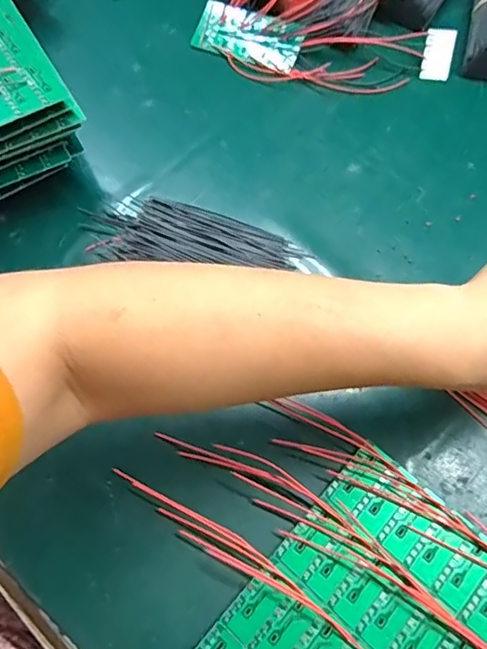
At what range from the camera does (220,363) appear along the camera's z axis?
0.245m

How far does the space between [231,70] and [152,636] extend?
45.9 centimetres

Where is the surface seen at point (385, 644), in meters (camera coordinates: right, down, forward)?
(0.081, 0.182, 0.311)

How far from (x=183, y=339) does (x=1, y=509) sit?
0.634ft

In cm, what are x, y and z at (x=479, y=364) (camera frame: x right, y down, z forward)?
(11.5, 2.0, 27.0)

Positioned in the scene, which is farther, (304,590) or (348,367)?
(304,590)

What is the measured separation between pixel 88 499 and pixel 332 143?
34.2cm

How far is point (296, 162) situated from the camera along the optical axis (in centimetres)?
46.6

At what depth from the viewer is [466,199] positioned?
1.464ft

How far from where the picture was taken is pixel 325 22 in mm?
503

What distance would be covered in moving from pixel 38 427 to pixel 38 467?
0.144 meters

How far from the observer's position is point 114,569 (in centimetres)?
33.1

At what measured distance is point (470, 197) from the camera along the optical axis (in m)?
0.448

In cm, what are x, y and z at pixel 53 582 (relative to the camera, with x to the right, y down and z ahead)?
(-11.5, 15.6, 32.5)

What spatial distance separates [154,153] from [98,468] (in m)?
0.266

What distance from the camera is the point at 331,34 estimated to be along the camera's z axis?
503mm

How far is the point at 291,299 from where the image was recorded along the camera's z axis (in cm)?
25.8

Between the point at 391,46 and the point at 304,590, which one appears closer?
the point at 304,590

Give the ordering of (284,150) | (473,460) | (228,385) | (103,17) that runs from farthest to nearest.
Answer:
(103,17) → (284,150) → (473,460) → (228,385)

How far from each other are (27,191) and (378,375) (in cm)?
31.7

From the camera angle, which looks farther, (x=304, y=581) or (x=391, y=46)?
(x=391, y=46)

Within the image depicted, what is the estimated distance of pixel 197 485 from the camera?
1.161 ft

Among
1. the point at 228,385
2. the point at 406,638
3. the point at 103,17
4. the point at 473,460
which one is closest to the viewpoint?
the point at 228,385
